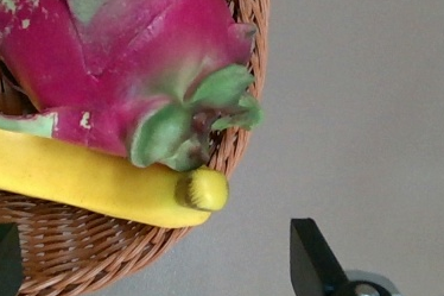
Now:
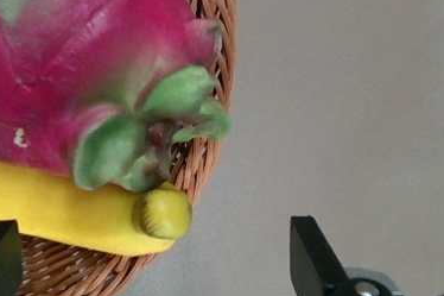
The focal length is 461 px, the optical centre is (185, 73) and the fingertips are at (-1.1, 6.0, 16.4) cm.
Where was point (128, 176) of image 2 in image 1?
[174, 157]
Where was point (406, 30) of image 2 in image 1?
[424, 35]
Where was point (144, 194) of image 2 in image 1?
[188, 173]
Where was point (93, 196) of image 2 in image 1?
[139, 174]
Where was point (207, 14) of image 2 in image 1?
[243, 17]
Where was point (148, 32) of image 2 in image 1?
[198, 35]
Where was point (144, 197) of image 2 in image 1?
[188, 175]
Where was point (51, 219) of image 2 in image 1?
[100, 193]
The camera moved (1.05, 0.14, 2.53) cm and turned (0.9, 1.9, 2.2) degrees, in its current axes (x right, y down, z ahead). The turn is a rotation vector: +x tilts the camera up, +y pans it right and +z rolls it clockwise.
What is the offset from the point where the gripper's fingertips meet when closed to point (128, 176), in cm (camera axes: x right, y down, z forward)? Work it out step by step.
Same point in image 1: (174, 157)
Lens distortion: small
Corrected for the turn = (174, 157) rotated by (-0.9, -1.9, -2.2) degrees = (162, 165)
Disparity in x = 162 - 128 = 34 px
Pixels from centre = 162 - 185 = -23 px
Depth = (focal length * move right - pixels from centre * move ahead) / disparity = (461 * 1.05 - (-23) * 2.53) / 34 = (484.05 - (-58.19)) / 34 = 542.24 / 34 = 15.9 cm
Right of the camera = (x - centre x) * depth / focal length = (128 - 185) * 15.9 / 461 = -2.0 cm
Down from the camera = (y - centre y) * depth / focal length = (176 - 73) * 15.9 / 461 = 3.6 cm
Offset = (right, down, depth) - fingertips = (-2.0, 3.6, 15.9) - (-1.1, 6.0, 16.4) = (-0.9, -2.4, -0.5) cm
Between the fingers? no
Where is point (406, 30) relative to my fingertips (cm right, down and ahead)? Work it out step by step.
Same point in image 1: (424, 35)
Lens distortion: small
Corrected for the turn = (424, 35) rotated by (-0.9, -1.9, -2.2) degrees = (403, 34)
Disparity in y = 34 - 30 = 4 px, too small to triangulate
Depth ~ 29.9 cm
Right of the camera = (x - centre x) * depth / focal length = (406 - 185) * 29.9 / 461 = 14.3 cm
Down from the camera = (y - centre y) * depth / focal length = (30 - 73) * 29.9 / 461 = -2.8 cm
Offset = (right, down, depth) - fingertips = (14.3, -2.8, 29.9) - (-1.1, 6.0, 16.4) = (15.4, -8.8, 13.5) cm
Between the fingers? no
